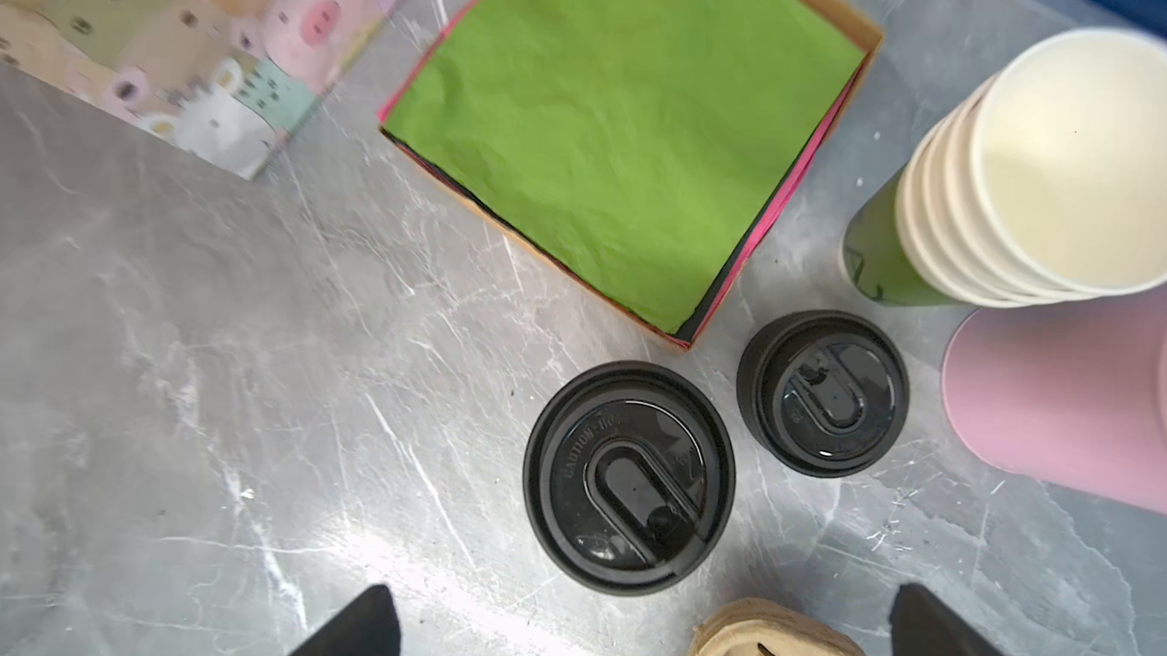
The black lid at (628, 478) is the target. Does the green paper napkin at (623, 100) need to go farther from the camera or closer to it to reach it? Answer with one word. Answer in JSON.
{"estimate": "closer"}
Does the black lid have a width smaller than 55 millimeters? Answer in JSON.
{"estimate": false}
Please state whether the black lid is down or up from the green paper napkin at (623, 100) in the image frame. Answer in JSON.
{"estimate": "down"}
